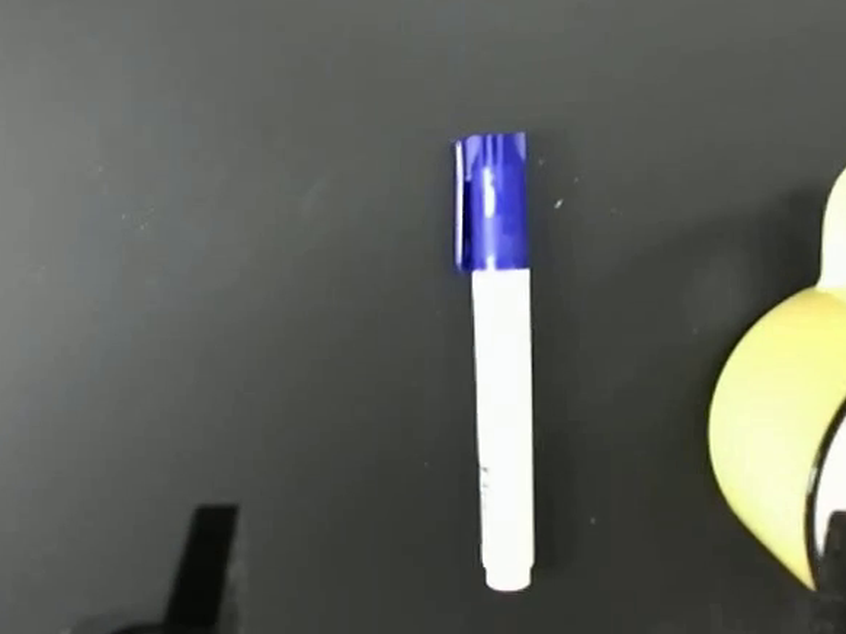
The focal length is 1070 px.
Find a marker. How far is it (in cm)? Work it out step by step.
Pixel: (489, 156)
Endpoints: (488, 135), (502, 591)
Size in the image = sqrt((502 - 488)^2 + (591 - 135)^2) = 456 px
Real size: about 13.3 cm
Depth = focal length * real size / size in the image = 1070 * 13.3 / 456 = 31.2 cm
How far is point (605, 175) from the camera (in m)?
0.30
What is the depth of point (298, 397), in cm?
31.9
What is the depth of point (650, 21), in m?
0.29
